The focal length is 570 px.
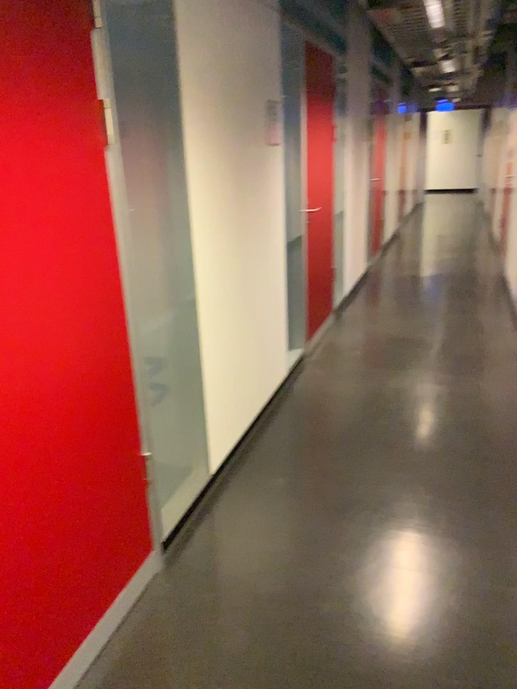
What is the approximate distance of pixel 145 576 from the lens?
2070mm

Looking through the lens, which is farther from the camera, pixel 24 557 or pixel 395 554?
pixel 395 554

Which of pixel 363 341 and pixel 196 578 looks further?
pixel 363 341

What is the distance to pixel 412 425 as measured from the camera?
10.3ft

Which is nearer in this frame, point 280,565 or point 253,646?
point 253,646

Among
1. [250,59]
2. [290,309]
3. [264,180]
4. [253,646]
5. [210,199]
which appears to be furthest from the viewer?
[290,309]

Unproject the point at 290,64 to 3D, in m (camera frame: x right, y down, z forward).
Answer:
(0.22, -1.77, 3.72)

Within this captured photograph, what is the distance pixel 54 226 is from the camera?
1.49 meters

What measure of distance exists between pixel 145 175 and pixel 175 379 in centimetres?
81

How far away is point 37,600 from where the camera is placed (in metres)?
1.53

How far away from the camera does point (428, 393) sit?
3518 millimetres

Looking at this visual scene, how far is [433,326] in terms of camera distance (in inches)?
188

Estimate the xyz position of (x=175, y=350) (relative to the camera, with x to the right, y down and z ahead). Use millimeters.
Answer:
(-340, 54, 2363)

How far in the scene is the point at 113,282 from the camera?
5.89ft

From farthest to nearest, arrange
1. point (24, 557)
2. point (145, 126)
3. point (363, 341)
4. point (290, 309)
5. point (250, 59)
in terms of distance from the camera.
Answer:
1. point (363, 341)
2. point (290, 309)
3. point (250, 59)
4. point (145, 126)
5. point (24, 557)

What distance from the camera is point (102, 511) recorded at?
181 cm

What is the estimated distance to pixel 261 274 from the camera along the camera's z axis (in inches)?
127

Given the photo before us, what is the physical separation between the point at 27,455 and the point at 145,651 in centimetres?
80

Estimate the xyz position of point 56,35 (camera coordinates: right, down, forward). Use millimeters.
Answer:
(-505, -759, 1437)

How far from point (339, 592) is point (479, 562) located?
21.6 inches

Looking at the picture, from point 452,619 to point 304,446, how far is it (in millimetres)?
1226

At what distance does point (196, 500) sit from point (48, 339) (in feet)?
4.10

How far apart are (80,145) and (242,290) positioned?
1.45 metres
